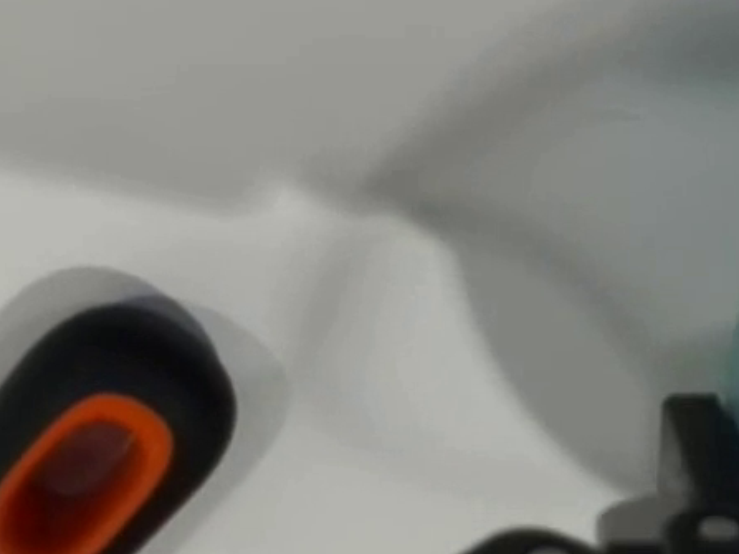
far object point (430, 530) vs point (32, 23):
point (430, 530)
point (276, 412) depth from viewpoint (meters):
0.234
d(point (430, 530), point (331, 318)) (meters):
0.052
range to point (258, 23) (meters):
0.206
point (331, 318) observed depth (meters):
0.226
